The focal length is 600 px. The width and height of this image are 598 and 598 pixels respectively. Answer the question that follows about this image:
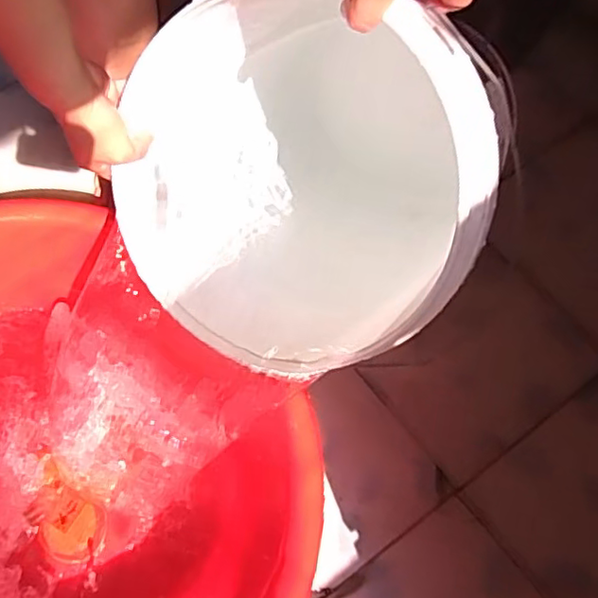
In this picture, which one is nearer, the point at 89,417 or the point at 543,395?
the point at 89,417

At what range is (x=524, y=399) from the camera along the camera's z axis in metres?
0.877

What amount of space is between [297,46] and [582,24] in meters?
0.656

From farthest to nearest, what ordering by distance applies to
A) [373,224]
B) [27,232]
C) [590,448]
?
[590,448] > [373,224] > [27,232]

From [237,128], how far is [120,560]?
52.1cm

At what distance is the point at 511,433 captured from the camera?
0.854m

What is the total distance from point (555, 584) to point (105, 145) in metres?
0.721

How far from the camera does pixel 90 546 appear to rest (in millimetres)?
678

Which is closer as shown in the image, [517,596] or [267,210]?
[267,210]

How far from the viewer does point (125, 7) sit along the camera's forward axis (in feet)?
1.866

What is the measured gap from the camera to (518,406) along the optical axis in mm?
871

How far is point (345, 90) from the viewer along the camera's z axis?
747 millimetres

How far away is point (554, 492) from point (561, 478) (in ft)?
0.076

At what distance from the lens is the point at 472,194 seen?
43.3 centimetres

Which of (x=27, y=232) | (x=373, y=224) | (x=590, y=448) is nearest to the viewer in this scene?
(x=27, y=232)

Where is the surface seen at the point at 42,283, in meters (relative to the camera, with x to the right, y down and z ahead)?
(-0.331, -0.020, 0.713)

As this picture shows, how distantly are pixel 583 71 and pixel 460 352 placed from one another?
600 mm

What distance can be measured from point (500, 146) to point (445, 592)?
539mm

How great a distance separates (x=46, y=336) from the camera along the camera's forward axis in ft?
2.300

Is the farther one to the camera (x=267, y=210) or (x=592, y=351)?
(x=592, y=351)

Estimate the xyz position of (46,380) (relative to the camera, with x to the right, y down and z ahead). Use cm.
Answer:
(-31.9, 10.3, 69.6)

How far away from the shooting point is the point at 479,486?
2.647 feet

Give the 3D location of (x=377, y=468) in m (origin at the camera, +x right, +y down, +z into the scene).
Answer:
(0.090, 0.219, 0.786)
